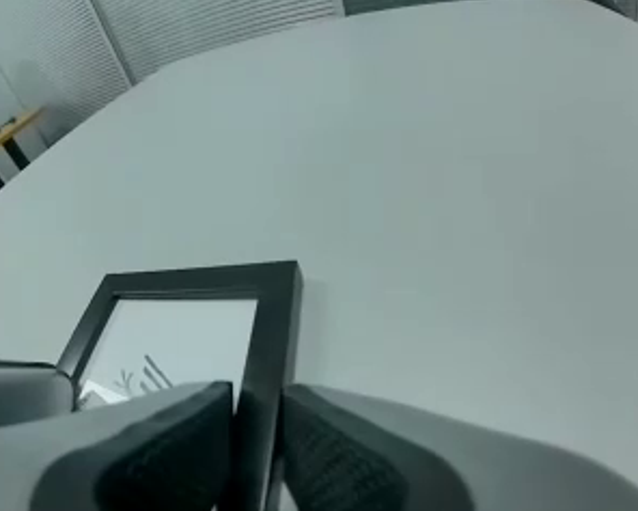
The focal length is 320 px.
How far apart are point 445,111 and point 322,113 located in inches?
4.39

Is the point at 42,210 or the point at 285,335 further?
the point at 42,210

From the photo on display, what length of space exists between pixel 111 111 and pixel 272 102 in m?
0.43

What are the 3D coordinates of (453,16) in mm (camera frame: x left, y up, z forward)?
(-240, 384, 459)

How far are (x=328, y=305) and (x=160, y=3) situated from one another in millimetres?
1534

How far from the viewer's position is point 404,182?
20.8 cm

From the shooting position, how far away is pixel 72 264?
218 mm

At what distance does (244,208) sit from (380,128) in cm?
13.0

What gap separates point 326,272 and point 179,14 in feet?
4.81

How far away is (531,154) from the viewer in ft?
0.66

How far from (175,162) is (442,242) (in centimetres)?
25.6

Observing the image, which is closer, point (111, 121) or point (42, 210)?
point (42, 210)

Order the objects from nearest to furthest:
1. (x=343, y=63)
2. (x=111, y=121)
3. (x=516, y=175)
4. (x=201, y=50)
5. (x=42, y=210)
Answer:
(x=516, y=175), (x=42, y=210), (x=343, y=63), (x=111, y=121), (x=201, y=50)

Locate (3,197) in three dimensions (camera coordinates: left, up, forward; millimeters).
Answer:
(501, 85, 371)

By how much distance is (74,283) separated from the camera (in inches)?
7.86

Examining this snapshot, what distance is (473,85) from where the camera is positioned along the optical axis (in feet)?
0.92

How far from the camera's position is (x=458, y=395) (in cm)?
12.0

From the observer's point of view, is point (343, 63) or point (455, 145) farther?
point (343, 63)

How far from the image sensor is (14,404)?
0.272 feet

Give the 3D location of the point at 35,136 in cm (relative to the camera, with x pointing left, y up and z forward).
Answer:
(207.8, 86.5, 176.6)

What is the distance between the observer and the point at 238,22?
3.567 ft

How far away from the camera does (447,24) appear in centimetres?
43.0

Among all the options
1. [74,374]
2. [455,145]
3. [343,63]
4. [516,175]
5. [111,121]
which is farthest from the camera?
[111,121]
